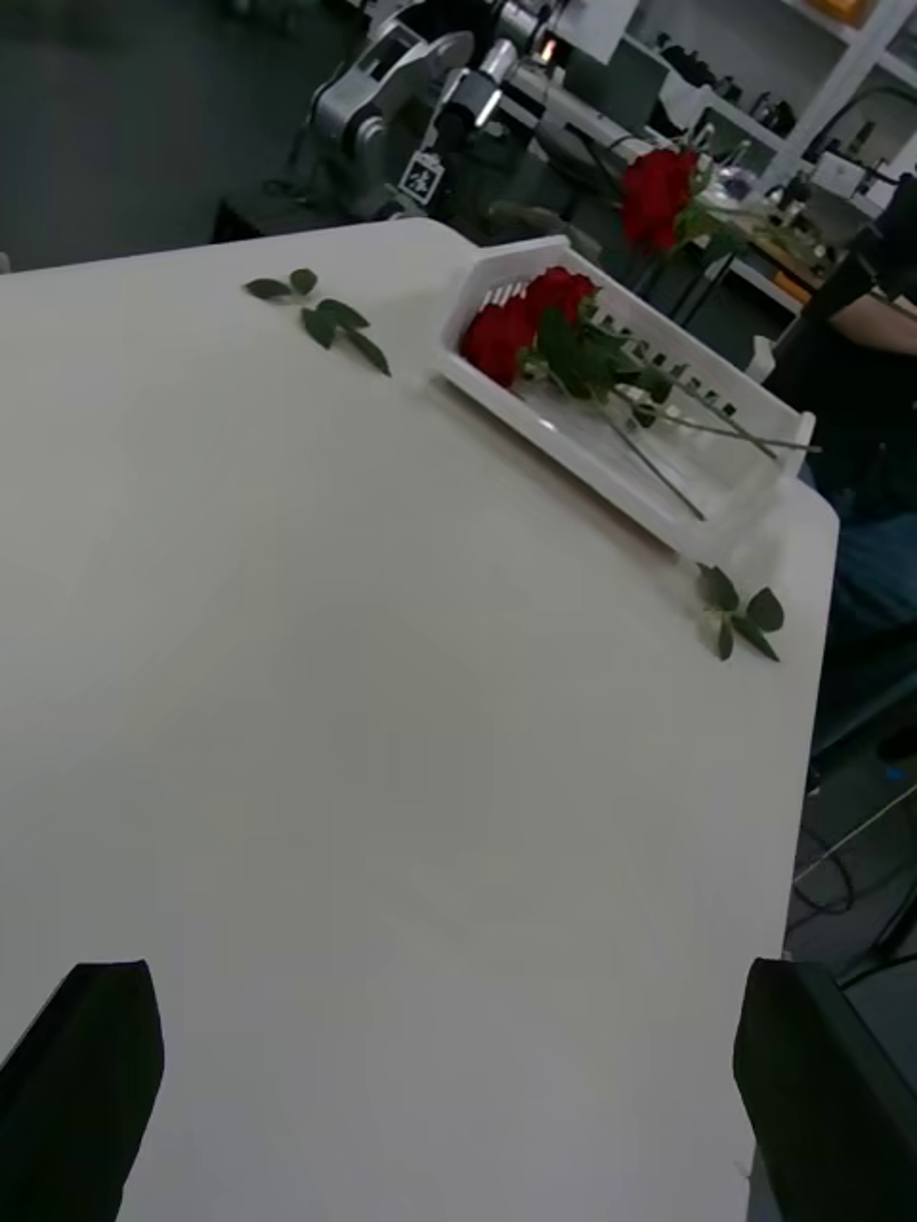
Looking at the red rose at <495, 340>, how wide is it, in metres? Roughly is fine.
The red rose at <495, 340> measures 0.06m across.
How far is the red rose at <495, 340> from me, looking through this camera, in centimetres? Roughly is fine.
The camera is separated from the red rose at <495, 340> by 74cm.
